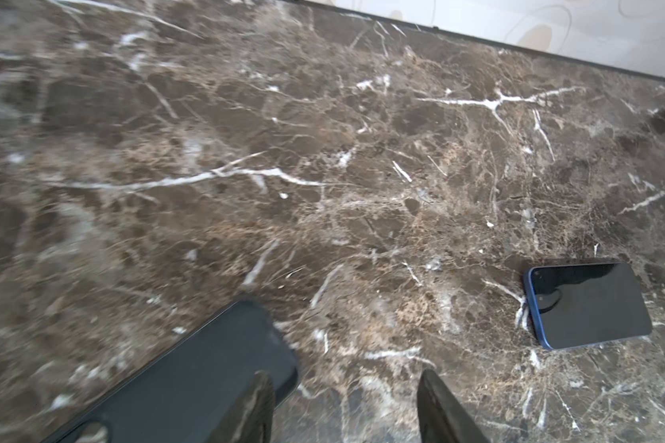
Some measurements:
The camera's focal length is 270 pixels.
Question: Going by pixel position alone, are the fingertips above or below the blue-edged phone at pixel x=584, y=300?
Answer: The fingertips appear below the blue-edged phone at pixel x=584, y=300 in the image.

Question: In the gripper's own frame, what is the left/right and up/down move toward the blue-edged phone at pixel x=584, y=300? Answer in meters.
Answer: To line the gripper up with the blue-edged phone at pixel x=584, y=300 in its own frame, it should move 0.238 meters to the right and 0.082 meters down.

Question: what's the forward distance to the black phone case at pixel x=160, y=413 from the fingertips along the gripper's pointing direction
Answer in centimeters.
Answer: 4.4 centimeters along the approach axis.

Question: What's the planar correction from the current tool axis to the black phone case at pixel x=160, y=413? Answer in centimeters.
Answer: The in-plane displacement from the gripper axis to the black phone case at pixel x=160, y=413 amounts to 11.5 centimeters to the left and 8.2 centimeters down.

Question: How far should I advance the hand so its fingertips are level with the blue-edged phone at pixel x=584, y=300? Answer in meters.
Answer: Around 0.142 meters forward.

